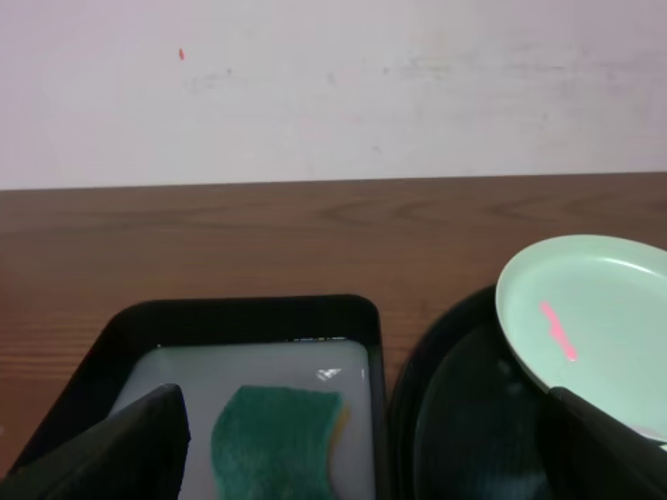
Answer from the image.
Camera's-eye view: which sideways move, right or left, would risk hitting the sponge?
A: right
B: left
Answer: B
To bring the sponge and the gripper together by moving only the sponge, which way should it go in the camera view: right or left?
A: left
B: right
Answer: B
